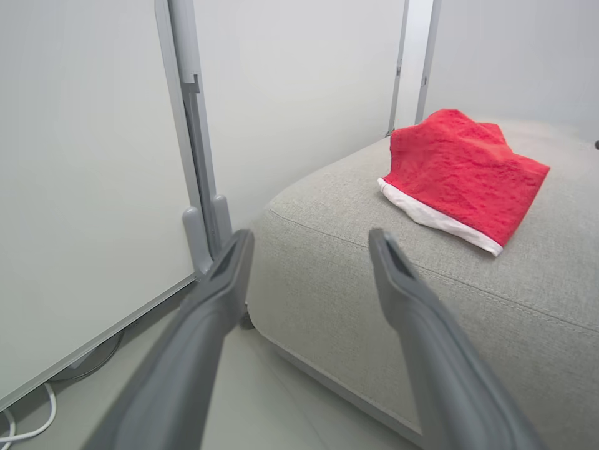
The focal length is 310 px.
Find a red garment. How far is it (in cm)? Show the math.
Pixel: (459, 169)
Edges: (395, 130), (531, 202)
Apparent span = √((531 − 395)² + (202 − 130)²) = 154 px
Physical span ≈ 17.9 cm
Distance from the camera = focal length × physical span ÷ apparent span = 310 × 17.9 ÷ 154 = 36.0 cm
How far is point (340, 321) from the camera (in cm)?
38.9
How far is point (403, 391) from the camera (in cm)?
36.7
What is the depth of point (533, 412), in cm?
27.7
